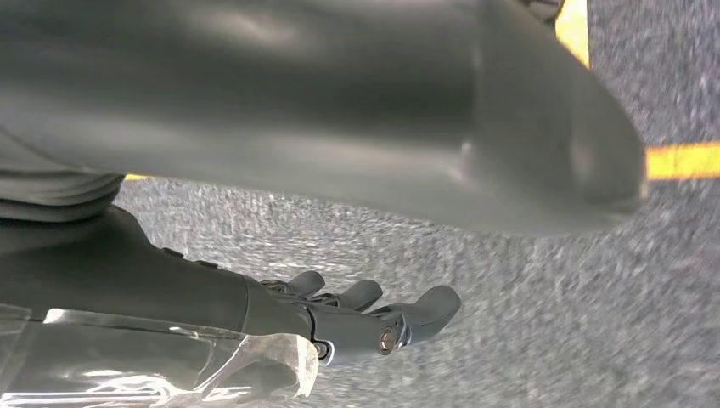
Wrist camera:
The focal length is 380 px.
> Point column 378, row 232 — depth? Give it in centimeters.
78.4 centimeters
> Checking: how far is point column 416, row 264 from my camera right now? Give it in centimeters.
74.8 centimeters
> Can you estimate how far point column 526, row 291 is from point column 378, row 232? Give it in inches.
11.7 inches
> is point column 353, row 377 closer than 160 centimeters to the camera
yes
